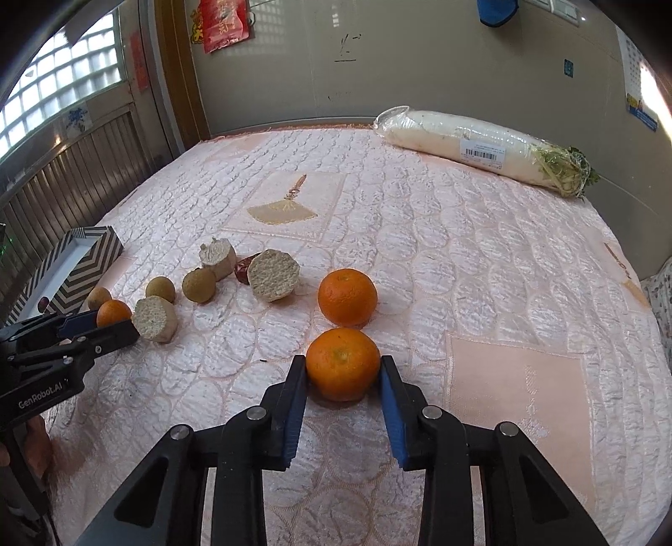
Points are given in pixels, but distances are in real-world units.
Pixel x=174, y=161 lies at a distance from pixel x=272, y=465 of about twenty-five inches.
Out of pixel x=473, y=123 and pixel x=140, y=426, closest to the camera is pixel x=140, y=426.
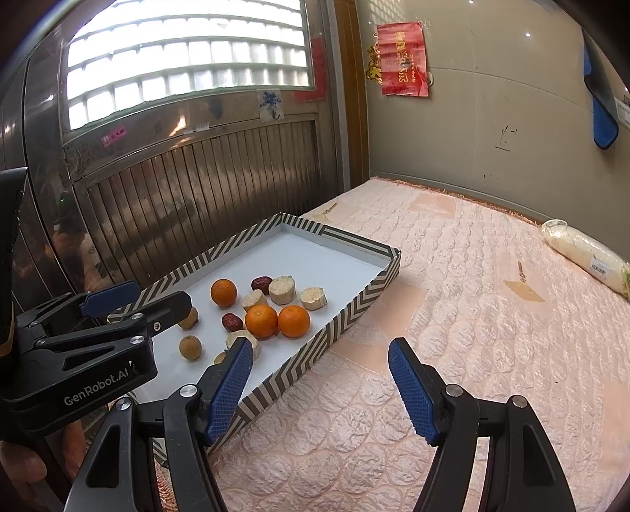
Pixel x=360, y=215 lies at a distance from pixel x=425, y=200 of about seven inches.
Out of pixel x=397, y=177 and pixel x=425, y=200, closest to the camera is pixel x=425, y=200.
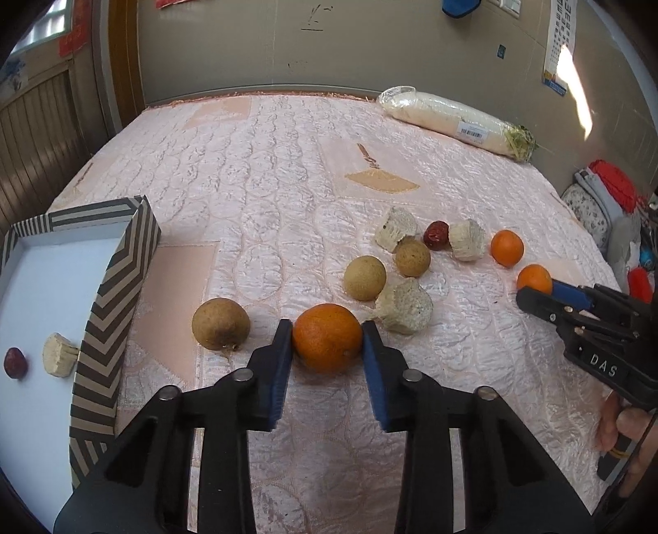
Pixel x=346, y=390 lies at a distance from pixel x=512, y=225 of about ten inches.
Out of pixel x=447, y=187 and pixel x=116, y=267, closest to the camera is pixel x=116, y=267.
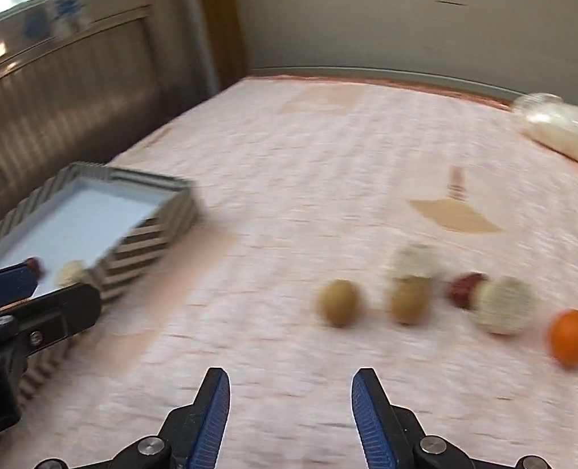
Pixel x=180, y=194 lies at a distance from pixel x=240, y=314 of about four inches.
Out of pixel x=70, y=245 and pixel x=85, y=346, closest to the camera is pixel x=85, y=346.
